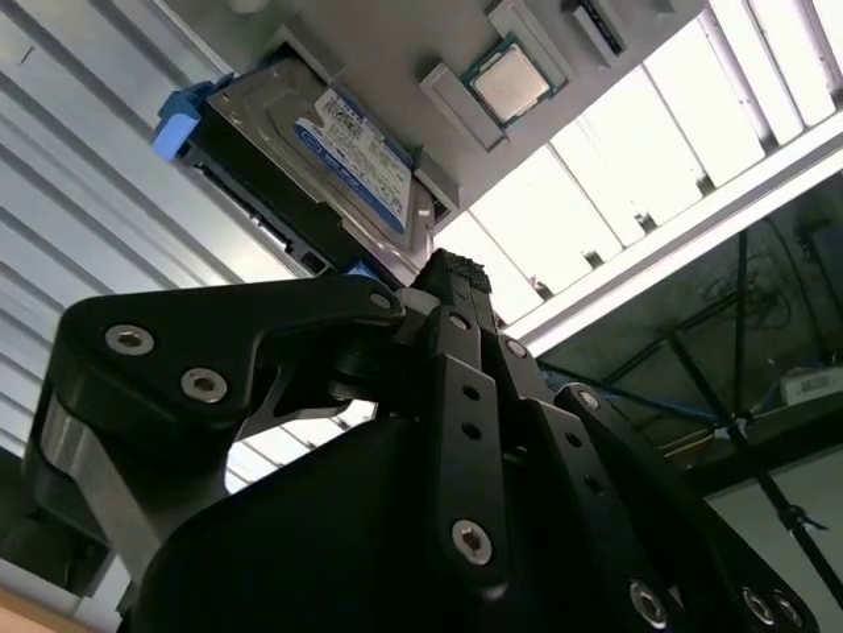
Tell me how wide the small silver chip at (510, 85) is. (Unit: cm)
To grasp the small silver chip at (510, 85), the gripper must open about 3.0cm.
